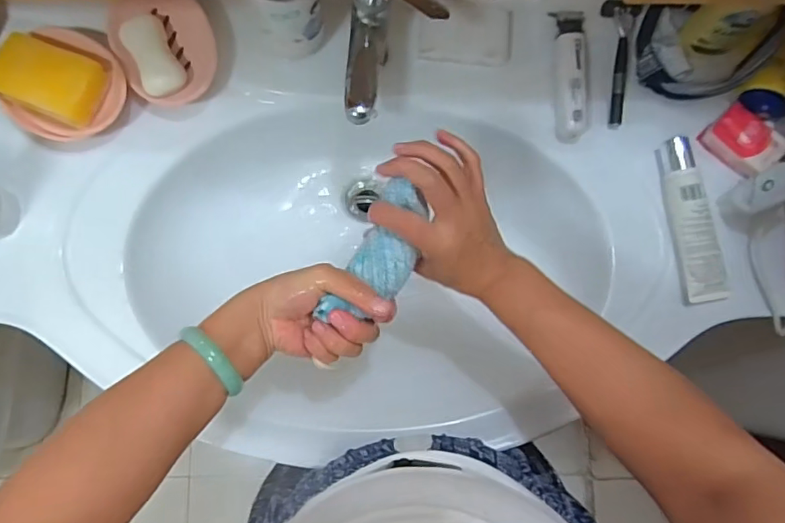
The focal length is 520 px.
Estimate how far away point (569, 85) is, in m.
0.582
